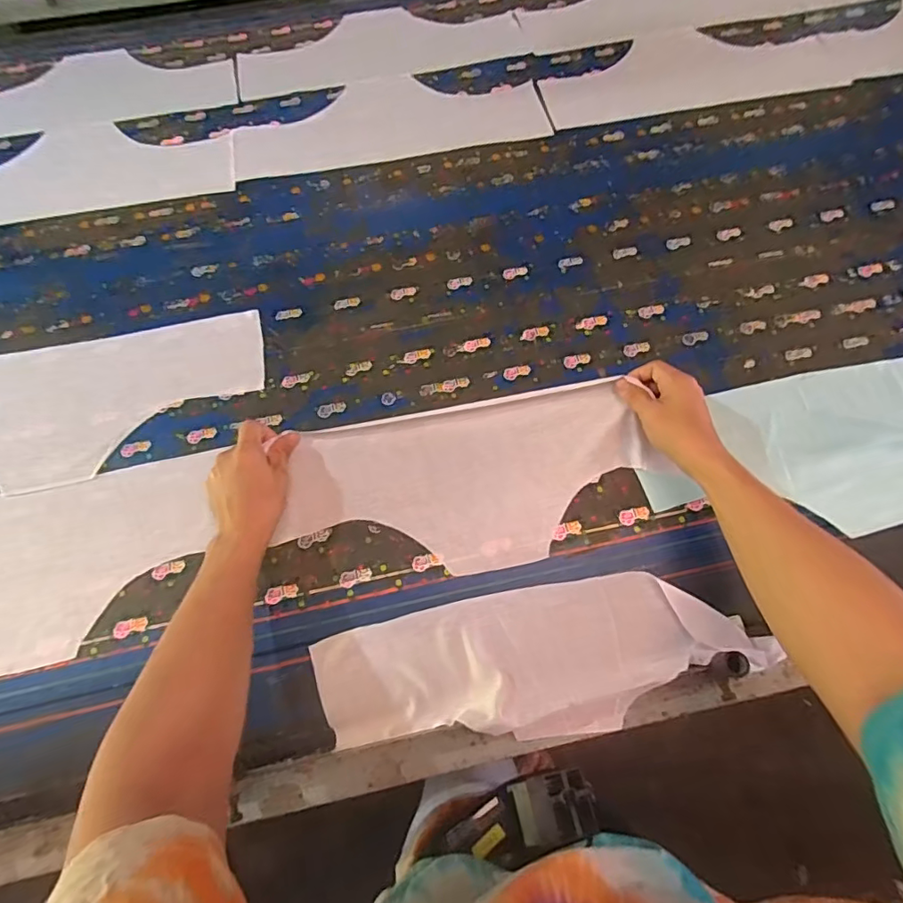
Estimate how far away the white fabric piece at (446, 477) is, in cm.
55.5
